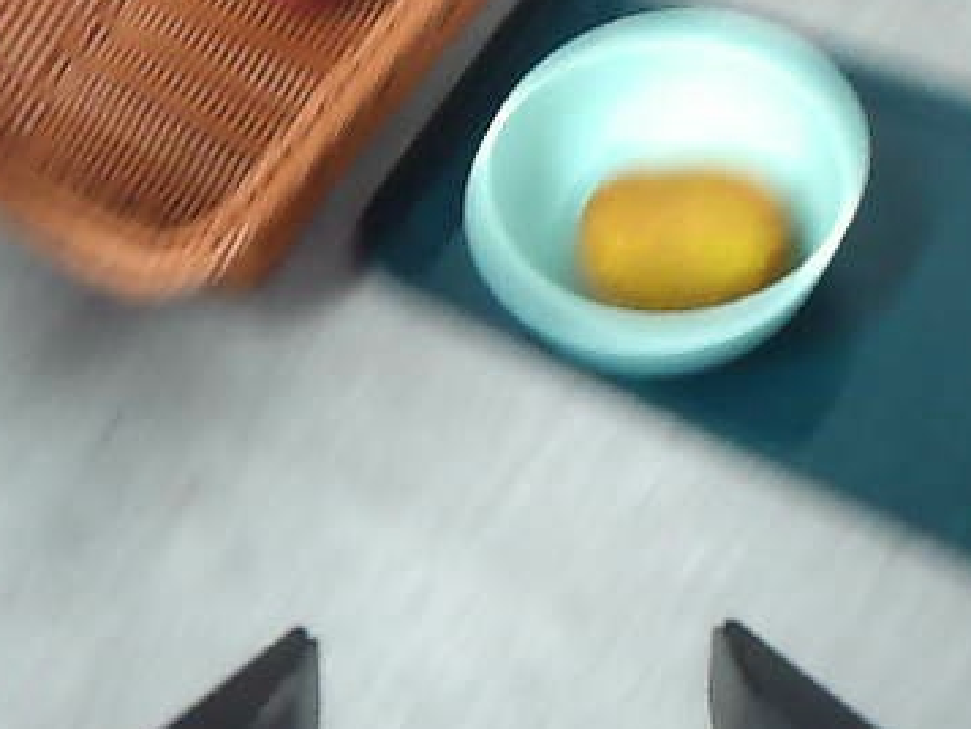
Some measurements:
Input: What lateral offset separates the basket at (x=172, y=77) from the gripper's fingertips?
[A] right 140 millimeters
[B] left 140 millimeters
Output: B
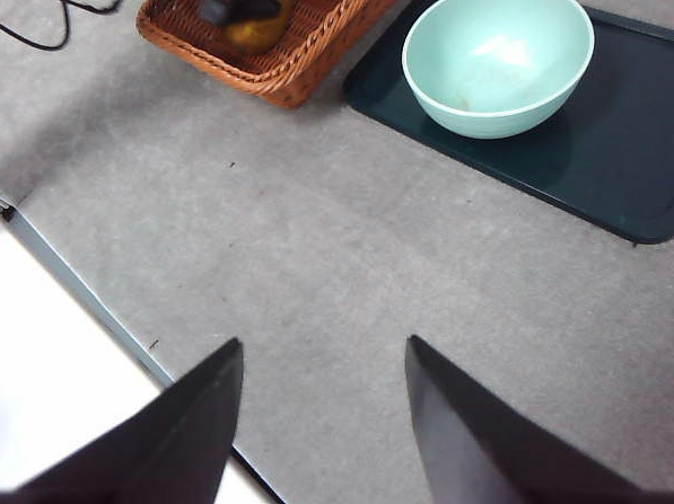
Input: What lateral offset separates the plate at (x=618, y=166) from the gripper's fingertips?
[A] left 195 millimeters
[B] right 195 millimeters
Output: B
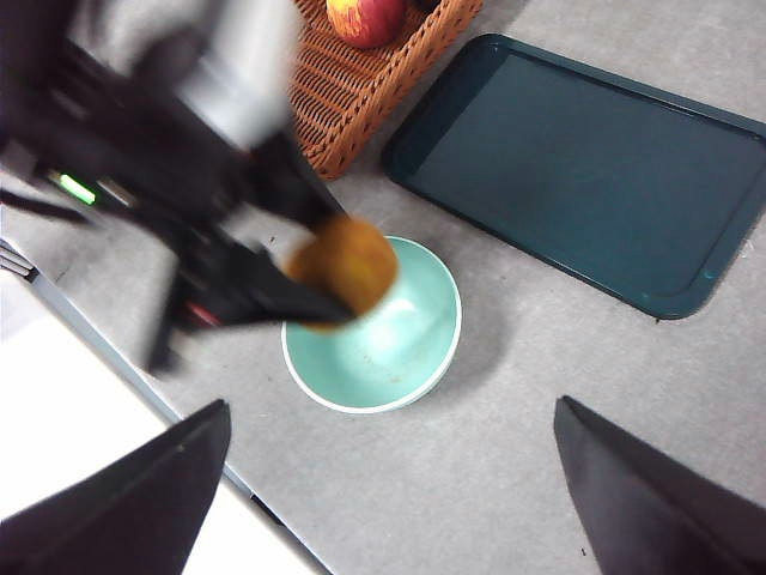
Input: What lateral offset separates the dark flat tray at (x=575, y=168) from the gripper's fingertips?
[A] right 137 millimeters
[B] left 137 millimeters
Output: A
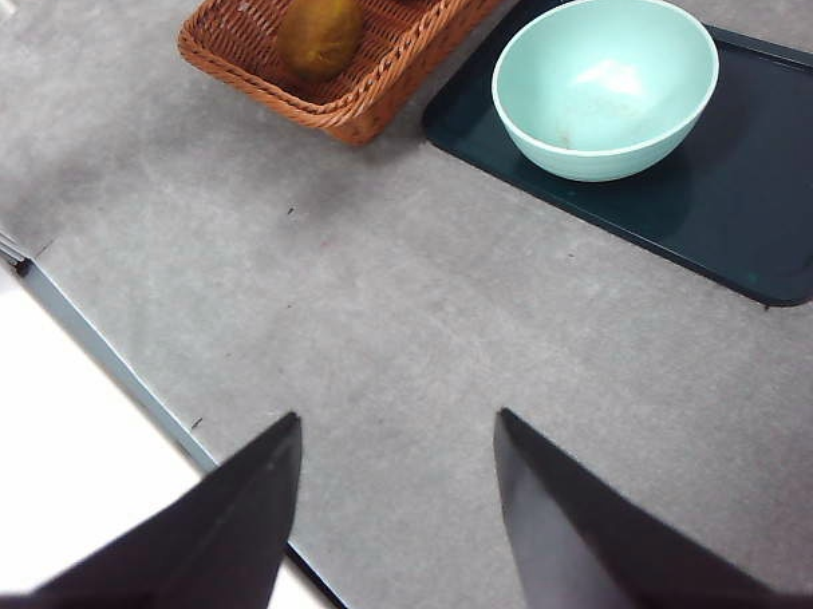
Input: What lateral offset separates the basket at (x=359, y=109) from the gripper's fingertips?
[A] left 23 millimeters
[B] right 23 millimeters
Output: A
